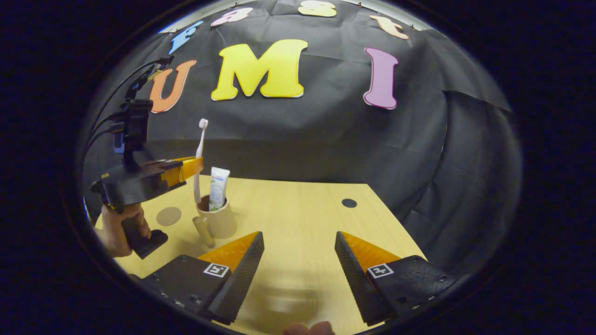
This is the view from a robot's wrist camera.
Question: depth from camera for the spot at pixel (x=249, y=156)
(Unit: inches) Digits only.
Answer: 21.9

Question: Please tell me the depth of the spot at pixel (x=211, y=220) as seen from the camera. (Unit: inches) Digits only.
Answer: 10.4

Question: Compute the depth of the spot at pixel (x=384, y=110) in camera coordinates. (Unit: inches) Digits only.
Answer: 17.8

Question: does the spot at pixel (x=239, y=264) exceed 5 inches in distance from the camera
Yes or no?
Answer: no

